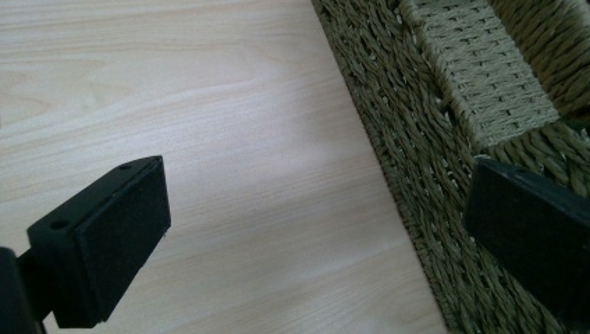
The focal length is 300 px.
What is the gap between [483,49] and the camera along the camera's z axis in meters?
0.23

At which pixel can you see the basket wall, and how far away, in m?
(409, 152), 0.158 m

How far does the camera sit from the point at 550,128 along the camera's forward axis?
9.3 cm

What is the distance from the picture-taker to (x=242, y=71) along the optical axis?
0.616ft

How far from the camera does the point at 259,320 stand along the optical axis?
0.15 metres

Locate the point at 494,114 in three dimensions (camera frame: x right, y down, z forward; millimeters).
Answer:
(140, -37, 211)

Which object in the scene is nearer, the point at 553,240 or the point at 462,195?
the point at 553,240

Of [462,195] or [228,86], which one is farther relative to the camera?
[228,86]

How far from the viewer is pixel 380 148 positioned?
0.592ft

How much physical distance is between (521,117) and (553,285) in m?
0.20

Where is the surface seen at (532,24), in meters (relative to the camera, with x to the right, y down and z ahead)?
(0.072, -0.043, 0.090)

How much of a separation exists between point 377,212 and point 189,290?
0.359 feet

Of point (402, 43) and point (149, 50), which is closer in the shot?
point (402, 43)

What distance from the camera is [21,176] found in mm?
148

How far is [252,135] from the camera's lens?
176 millimetres

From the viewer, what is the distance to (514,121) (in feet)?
0.70

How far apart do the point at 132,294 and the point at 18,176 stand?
0.08 metres

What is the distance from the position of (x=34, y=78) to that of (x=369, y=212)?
7.87 inches
